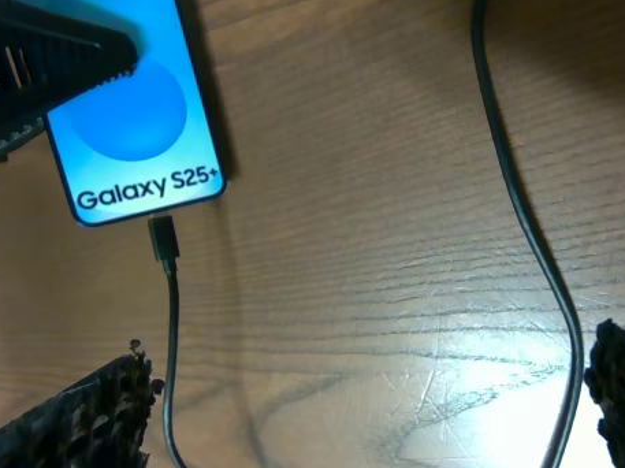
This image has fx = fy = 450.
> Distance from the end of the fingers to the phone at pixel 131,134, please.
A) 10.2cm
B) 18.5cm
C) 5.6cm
B
